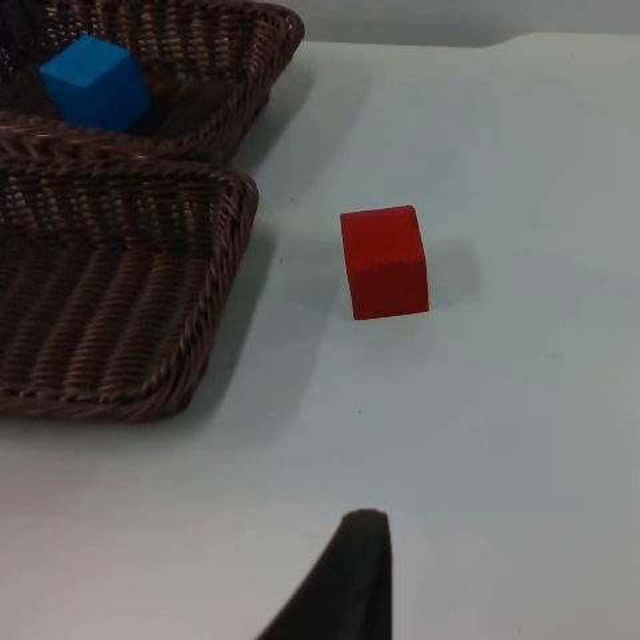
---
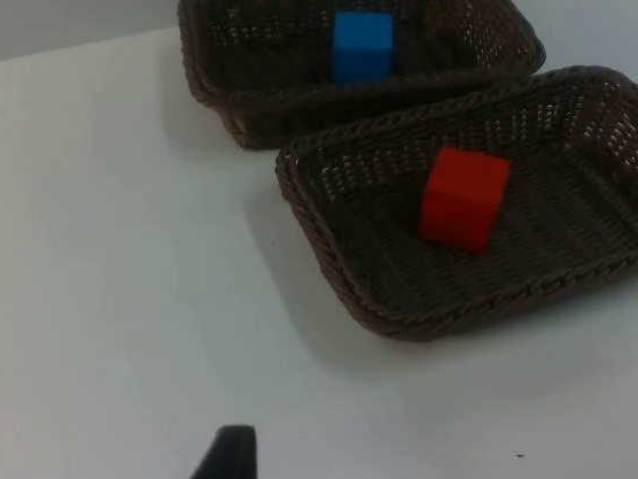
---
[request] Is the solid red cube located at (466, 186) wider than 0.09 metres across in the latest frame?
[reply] No
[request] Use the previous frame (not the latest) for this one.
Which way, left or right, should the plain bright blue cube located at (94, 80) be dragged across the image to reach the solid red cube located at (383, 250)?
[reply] Right
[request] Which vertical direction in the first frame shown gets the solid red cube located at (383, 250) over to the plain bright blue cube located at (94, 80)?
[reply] Up
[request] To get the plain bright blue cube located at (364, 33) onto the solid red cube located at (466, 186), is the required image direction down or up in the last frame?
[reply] Down
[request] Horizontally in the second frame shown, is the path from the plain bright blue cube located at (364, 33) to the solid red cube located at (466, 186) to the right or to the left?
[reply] Right
